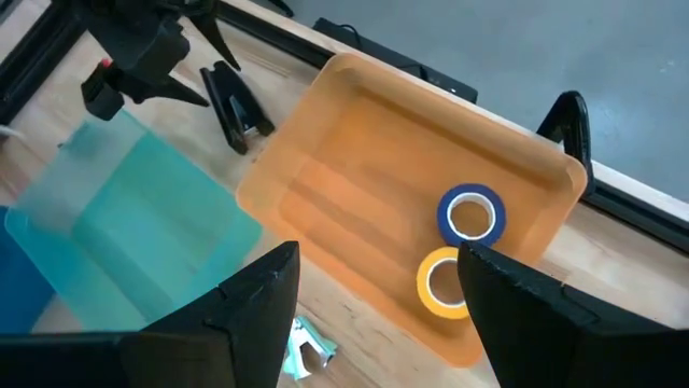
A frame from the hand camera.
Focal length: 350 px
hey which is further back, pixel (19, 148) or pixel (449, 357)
Pixel (19, 148).
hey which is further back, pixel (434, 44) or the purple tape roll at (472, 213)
Pixel (434, 44).
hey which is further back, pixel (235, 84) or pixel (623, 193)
Pixel (235, 84).
